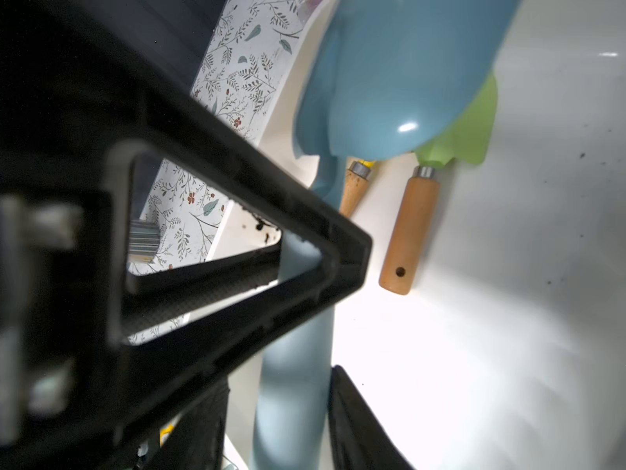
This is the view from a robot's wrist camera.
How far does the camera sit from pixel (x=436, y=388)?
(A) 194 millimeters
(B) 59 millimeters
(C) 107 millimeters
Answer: A
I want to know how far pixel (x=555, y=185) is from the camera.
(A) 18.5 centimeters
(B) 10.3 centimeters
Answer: A
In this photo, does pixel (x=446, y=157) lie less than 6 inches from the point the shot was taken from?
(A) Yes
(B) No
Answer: B
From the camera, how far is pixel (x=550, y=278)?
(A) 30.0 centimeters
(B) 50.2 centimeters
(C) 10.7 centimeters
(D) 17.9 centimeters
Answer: D
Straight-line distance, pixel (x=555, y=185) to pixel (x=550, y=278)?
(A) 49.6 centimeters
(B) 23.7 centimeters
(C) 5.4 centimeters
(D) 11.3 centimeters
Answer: C
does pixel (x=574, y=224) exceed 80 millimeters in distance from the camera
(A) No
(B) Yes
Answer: B
